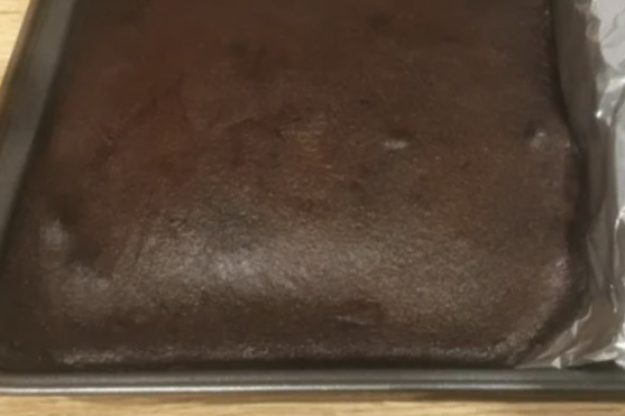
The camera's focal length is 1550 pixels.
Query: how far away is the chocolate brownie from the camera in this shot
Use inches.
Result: 23.8
